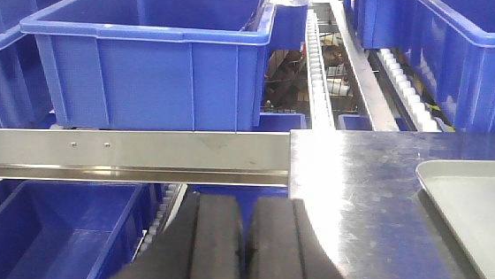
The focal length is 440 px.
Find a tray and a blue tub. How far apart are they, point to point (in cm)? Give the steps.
Tray: at (477, 196), depth ≈ 43.3 cm
Blue tub: at (146, 51), depth ≈ 59.8 cm
Gap across the image ≈ 39.6 cm
Depth gap = 59.8 - 43.3 = 16.5 cm
Straight-line distance = sqrt(gap across the image^2 + depth gap^2) = sqrt(39.6^2 + 16.5^2) = 42.9 cm
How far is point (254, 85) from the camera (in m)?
0.621
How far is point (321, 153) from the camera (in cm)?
54.5
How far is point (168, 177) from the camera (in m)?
0.694
